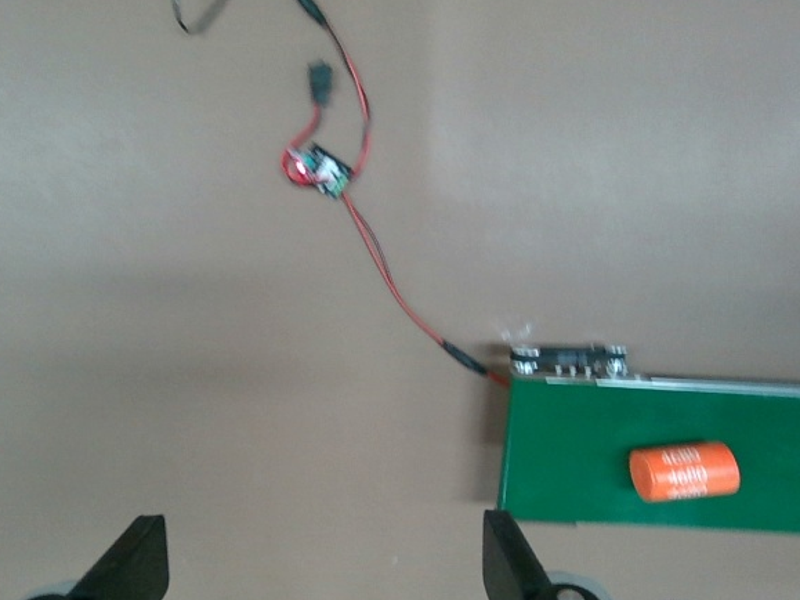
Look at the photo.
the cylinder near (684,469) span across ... 5 centimeters
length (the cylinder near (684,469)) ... 10 centimeters
